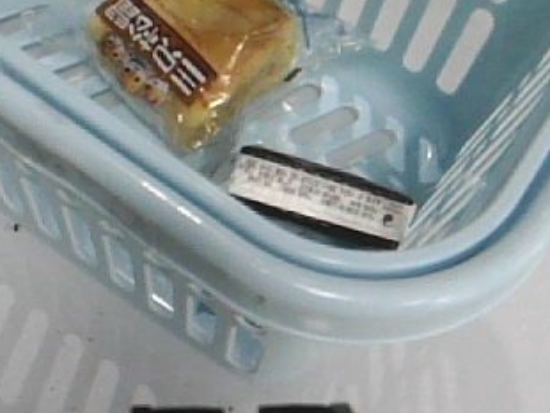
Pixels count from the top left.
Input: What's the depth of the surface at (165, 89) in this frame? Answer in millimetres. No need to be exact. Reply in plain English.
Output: 372 millimeters from the camera.
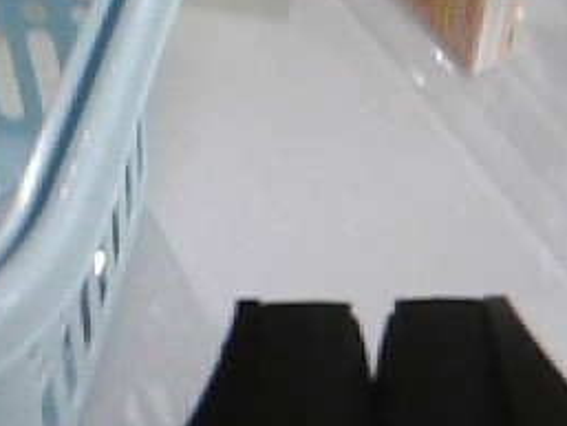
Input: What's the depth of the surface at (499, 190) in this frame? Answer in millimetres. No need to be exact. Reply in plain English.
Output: 481 millimeters from the camera.
